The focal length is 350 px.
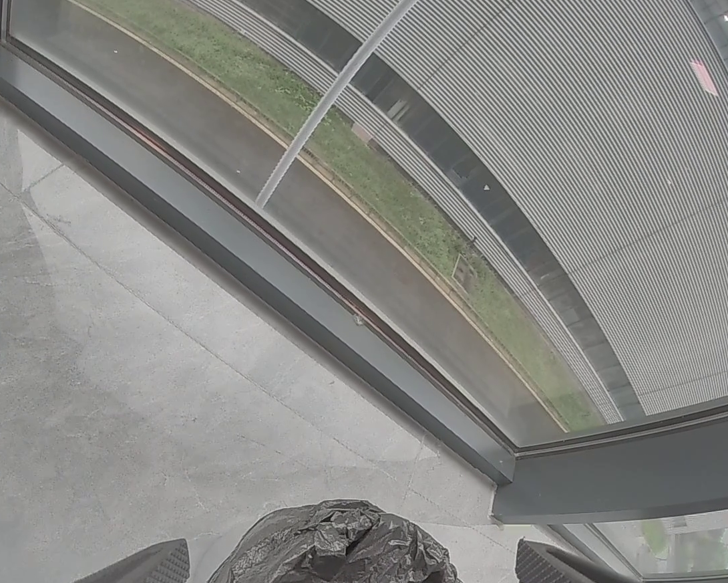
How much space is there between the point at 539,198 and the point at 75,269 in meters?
0.59

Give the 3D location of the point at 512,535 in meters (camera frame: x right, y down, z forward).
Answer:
(0.369, 0.559, 0.654)

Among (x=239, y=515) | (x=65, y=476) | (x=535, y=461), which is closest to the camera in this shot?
(x=65, y=476)

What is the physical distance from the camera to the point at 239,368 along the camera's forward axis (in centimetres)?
46.0

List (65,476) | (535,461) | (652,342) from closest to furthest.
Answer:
(65,476), (652,342), (535,461)

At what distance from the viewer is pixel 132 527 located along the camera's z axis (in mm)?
282

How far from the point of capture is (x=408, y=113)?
0.39 meters

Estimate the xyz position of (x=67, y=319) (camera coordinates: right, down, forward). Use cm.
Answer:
(-36.8, 1.5, 34.7)

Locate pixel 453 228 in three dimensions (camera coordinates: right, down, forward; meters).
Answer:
(0.117, -0.085, 0.458)

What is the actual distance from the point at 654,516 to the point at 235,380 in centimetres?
74.9

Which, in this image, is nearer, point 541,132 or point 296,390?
point 541,132

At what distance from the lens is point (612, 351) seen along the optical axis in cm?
47.5

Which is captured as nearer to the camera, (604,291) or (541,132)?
(541,132)

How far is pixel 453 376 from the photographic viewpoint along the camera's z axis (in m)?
0.63

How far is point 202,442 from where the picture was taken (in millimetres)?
381

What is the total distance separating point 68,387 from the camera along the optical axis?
0.31 m

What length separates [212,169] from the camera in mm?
509

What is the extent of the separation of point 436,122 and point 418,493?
0.57 metres

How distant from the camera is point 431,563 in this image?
233mm

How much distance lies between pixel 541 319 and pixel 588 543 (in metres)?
0.92

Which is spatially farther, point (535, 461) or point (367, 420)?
point (535, 461)

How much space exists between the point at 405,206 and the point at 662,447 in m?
0.61

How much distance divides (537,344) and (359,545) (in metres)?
0.43
